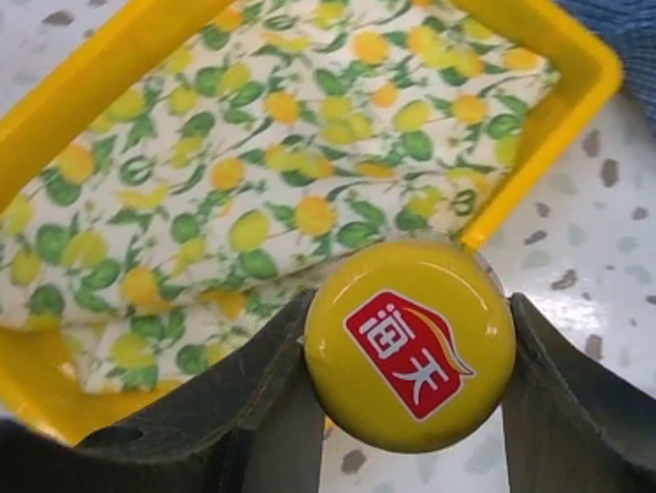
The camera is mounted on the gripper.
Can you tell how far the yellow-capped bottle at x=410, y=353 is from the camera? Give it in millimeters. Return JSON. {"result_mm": 105}
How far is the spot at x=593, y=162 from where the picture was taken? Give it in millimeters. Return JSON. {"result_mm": 449}
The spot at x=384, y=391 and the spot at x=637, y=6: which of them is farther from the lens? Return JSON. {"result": "spot at x=637, y=6"}
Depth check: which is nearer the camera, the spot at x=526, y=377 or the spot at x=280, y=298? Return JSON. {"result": "spot at x=526, y=377"}
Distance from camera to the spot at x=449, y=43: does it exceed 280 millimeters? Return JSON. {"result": true}
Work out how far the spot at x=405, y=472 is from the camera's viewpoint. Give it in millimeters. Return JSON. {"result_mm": 420}
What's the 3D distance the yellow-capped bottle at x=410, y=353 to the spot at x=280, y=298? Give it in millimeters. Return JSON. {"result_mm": 318}
